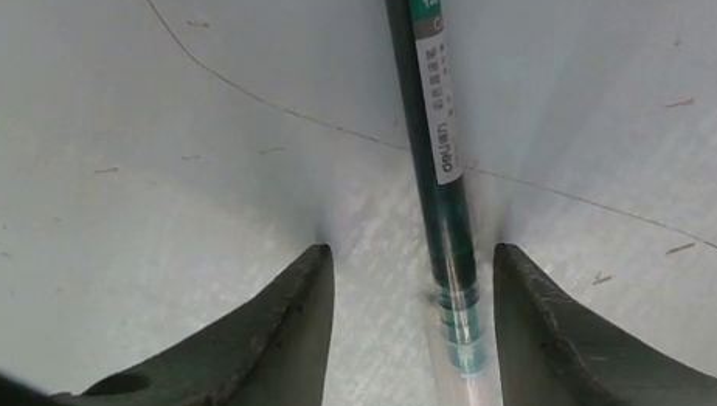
Input: Is the surface at <697, 400> further back in the scene than the surface at <666, 319>? Reply YES or NO.
Output: NO
Input: Is the surface at <497, 34> further back in the scene than the surface at <647, 256>? Reply YES or NO.
Output: NO
Input: camera to the surface at <155, 217> distance pls
Roughly is fine.
Output: Maybe 15 centimetres.
Input: camera to the surface at <429, 225> distance pls
Roughly is fine.
Output: Roughly 14 centimetres from the viewpoint.
Input: The surface at <697, 400> from the surface at <155, 217>, distance? Roughly is fine.
Output: approx 12 centimetres
Input: What is the depth value of the surface at <154, 222>? Roughly is fine.
Output: About 15 centimetres.
